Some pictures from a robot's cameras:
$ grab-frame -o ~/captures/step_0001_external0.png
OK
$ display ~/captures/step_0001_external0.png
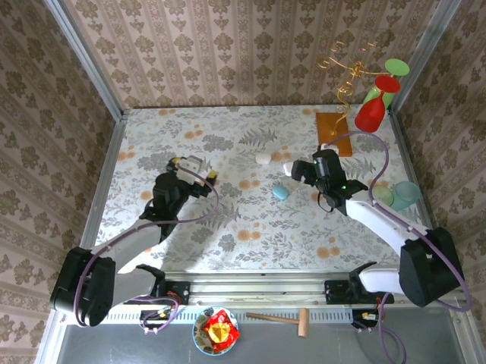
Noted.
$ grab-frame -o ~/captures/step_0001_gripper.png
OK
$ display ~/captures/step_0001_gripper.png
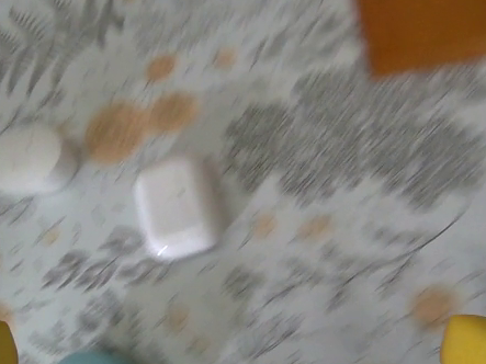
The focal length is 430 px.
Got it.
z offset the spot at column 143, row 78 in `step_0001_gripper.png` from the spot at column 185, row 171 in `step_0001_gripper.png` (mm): 58
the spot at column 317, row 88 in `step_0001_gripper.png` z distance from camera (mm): 263
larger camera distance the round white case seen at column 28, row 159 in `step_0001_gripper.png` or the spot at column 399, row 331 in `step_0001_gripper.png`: round white case seen at column 28, row 159 in `step_0001_gripper.png`
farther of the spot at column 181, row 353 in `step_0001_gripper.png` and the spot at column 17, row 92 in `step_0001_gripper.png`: spot at column 17, row 92 in `step_0001_gripper.png`
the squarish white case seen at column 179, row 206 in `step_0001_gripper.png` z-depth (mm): 229
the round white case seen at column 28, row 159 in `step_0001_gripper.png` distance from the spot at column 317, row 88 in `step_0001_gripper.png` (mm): 182
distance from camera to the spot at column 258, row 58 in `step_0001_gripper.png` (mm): 280
